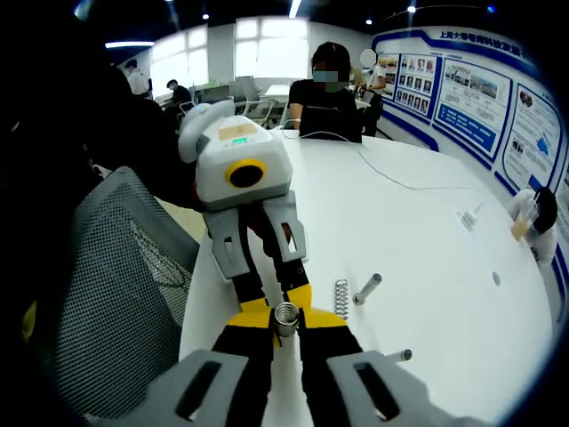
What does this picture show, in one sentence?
Grippers with yellow tips are meeting around a small metal part above a white table in an office-like room.

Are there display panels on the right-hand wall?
Yes, there are.

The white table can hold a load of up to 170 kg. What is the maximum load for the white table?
170 kg

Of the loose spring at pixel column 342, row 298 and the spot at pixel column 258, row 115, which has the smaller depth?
The loose spring at pixel column 342, row 298.

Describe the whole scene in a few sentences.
A wide-angle view looks along a white table with small metal parts on it, where a white handheld device with a yellow-ringed lens faces the camera's own gripper. A person in dark clothes sits at the far end behind a dark laptop, with other people and office chairs in the background. Blue and white display panels with photos and writing cover the wall on the right.

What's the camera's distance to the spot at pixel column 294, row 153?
About 0.506 meters.

